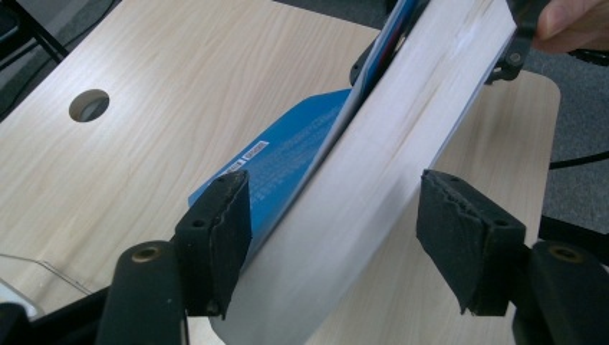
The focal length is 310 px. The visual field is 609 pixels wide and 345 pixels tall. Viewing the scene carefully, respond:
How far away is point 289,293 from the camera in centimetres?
10.1

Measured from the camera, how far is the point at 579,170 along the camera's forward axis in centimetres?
103.1

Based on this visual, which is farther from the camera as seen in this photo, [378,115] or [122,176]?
[122,176]

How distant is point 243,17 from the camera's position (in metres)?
0.432

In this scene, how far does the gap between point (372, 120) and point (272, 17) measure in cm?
37.6

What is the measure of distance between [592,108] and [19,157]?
1579 mm

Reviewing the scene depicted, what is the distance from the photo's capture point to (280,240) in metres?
0.105

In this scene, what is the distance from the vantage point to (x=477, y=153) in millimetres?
334

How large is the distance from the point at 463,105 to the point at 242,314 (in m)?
0.113

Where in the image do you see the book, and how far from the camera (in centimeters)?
(388, 160), 11.1 centimeters

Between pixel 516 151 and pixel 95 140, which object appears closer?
pixel 516 151

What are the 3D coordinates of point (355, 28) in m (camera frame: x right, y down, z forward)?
(0.068, -0.193, 0.415)

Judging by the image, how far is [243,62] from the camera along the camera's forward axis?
1.308ft

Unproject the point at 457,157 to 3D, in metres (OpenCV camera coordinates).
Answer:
(0.163, -0.016, 0.333)

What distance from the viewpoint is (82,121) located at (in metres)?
0.384

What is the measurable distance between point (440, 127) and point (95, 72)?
0.447 m

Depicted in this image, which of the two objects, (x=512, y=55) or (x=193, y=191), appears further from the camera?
(x=193, y=191)

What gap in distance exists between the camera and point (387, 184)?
10.9cm
